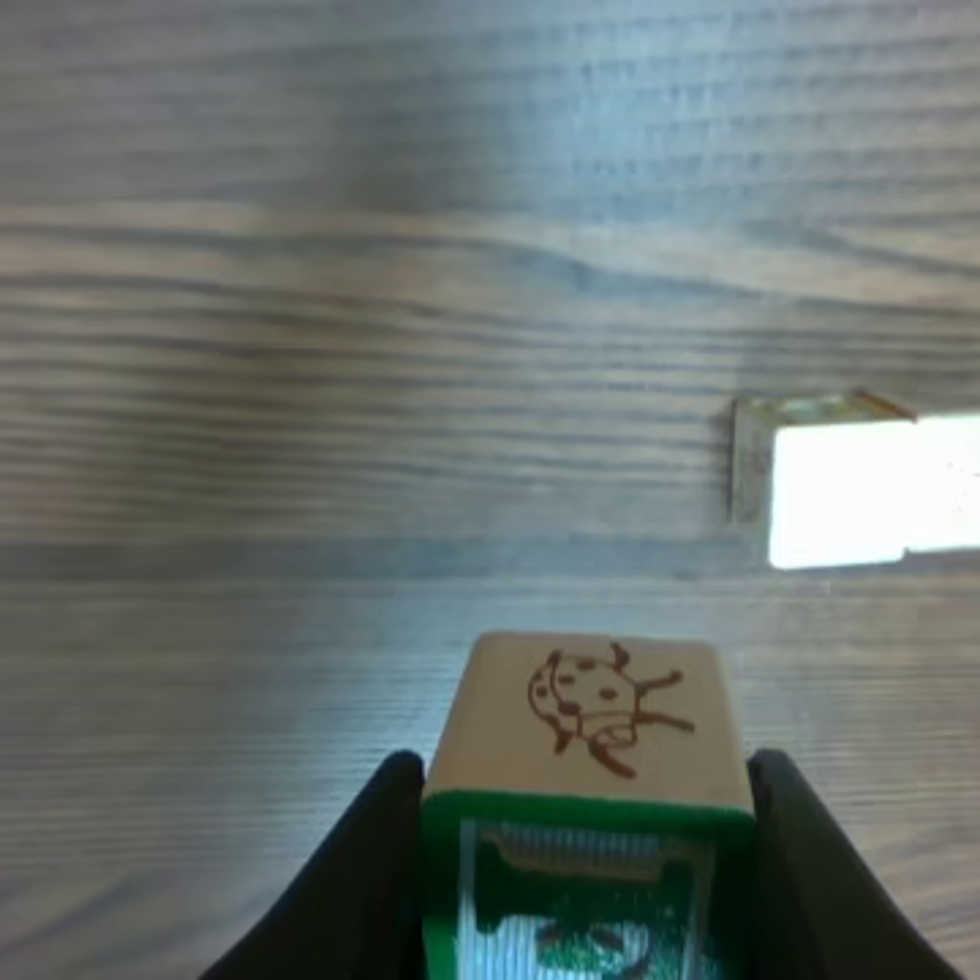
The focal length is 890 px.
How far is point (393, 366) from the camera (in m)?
0.193
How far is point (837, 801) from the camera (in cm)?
24.3
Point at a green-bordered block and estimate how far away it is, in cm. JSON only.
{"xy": [589, 820], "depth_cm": 7.8}
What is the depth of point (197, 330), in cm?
18.6
